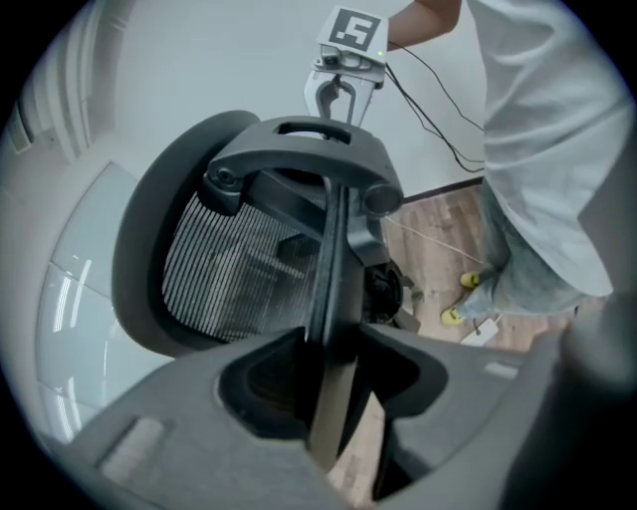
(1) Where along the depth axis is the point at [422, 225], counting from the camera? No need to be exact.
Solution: Around 100 centimeters.
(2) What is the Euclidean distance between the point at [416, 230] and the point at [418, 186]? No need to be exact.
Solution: It comes to 38 centimeters.
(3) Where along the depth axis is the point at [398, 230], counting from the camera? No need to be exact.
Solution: Estimated at 111 centimeters.
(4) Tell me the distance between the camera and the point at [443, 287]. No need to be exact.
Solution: The point at [443, 287] sits about 77 centimeters away.
